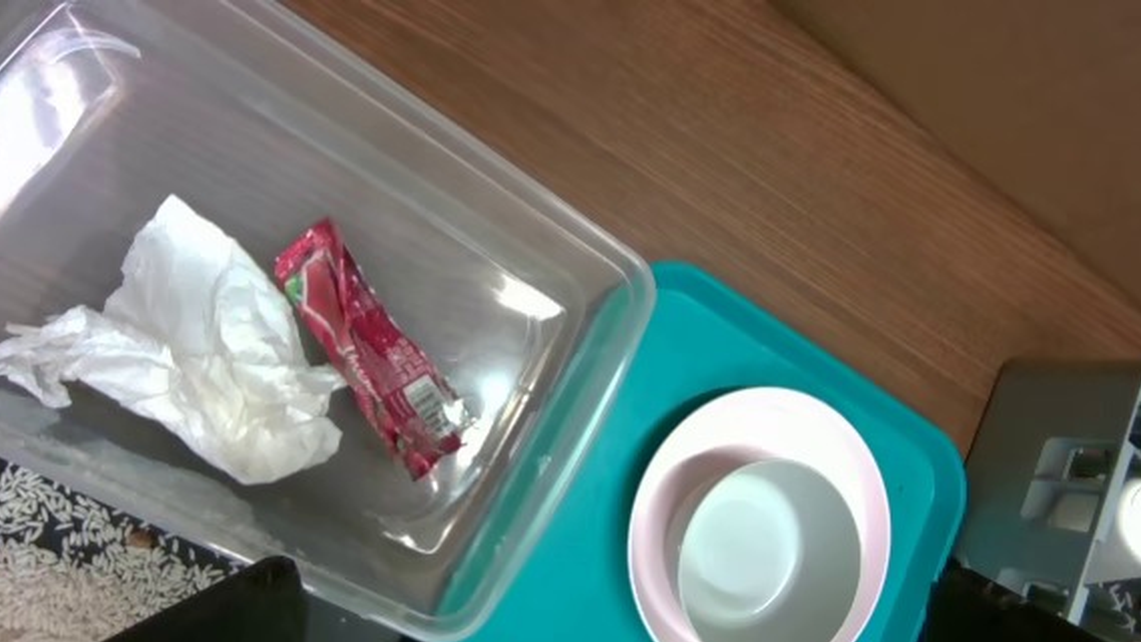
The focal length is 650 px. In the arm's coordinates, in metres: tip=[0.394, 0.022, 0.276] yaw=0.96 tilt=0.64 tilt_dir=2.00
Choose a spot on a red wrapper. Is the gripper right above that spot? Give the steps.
Red wrapper: pixel (410, 404)
Where the gripper would land: (434, 464)
Error right in the image ≈ -0.016 m
Error up in the image ≈ 0.032 m
Image right, in the arm's axes = (cos(yaw), sin(yaw)) = (cos(0.96), sin(0.96)) = (0.574, 0.819)
Image up, in the arm's axes = (-sin(yaw), cos(yaw)) = (-0.819, 0.574)
Move = error right × image right + error up × image up = -0.016 × (0.574, 0.819) + 0.032 × (-0.819, 0.574) = (-0.035, 0.005) m
Target = tip + move = (0.394, 0.022) + (-0.035, 0.005) = (0.359, 0.027) m
Length of the move = √((-0.035)² + 0.005²) = 0.035 m
Lined up (within 0.02 m)? 0.035 ≥ 0.02, so no
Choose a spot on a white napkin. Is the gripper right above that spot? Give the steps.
White napkin: pixel (187, 350)
Where the gripper would land: (434, 464)
Error right in the image ≈ -0.112 m
Error up in the image ≈ 0.053 m
Image right, in the arm's axes = (cos(yaw), sin(yaw)) = (cos(0.96), sin(0.96)) = (0.574, 0.819)
Image up, in the arm's axes = (-sin(yaw), cos(yaw)) = (-0.819, 0.574)
Move = error right × image right + error up × image up = -0.112 × (0.574, 0.819) + 0.053 × (-0.819, 0.574) = (-0.108, -0.061) m
Target = tip + move = (0.394, 0.022) + (-0.108, -0.061) = (0.286, -0.039) m
Length of the move = √((-0.108)² + (-0.061)²) = 0.124 m
Lined up (within 0.02 m)? 0.124 ≥ 0.02, so no
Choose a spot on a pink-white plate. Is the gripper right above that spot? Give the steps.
Pink-white plate: pixel (758, 424)
Where the gripper would land: (434, 464)
Error right in the image ≈ 0.197 m
Error up in the image ≈ 0.023 m
Image right, in the arm's axes = (cos(yaw), sin(yaw)) = (cos(0.96), sin(0.96)) = (0.574, 0.819)
Image up, in the arm's axes = (-sin(yaw), cos(yaw)) = (-0.819, 0.574)
Move = error right × image right + error up × image up = 0.197 × (0.574, 0.819) + 0.023 × (-0.819, 0.574) = (0.094, 0.175) m
Target = tip + move = (0.394, 0.022) + (0.094, 0.175) = (0.488, 0.197) m
Length of the move = √(0.094² + 0.175²) = 0.199 m
Lined up (within 0.02 m)? 0.199 ≥ 0.02, so no
